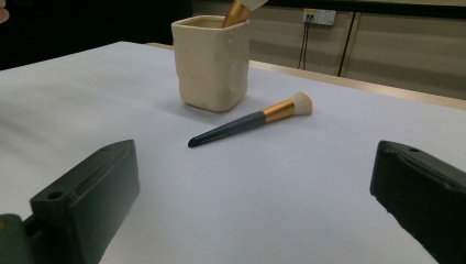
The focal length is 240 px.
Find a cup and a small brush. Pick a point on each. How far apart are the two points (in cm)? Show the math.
Cup: at (211, 46), depth ≈ 27.0 cm
Small brush: at (233, 19), depth ≈ 29.3 cm
Gap in the image plane ≈ 4.9 cm
Depth gap = 29.3 - 27.0 = 2.3 cm
Distance = √(gap in the image plane² + depth gap²) = √(4.9² + 2.3²) = 5.4 cm
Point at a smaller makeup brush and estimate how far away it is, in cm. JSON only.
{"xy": [297, 106], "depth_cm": 31.0}
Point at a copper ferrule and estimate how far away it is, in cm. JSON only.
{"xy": [277, 112], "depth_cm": 30.1}
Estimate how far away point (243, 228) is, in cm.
18.3
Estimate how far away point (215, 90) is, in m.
0.301
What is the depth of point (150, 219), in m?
0.190
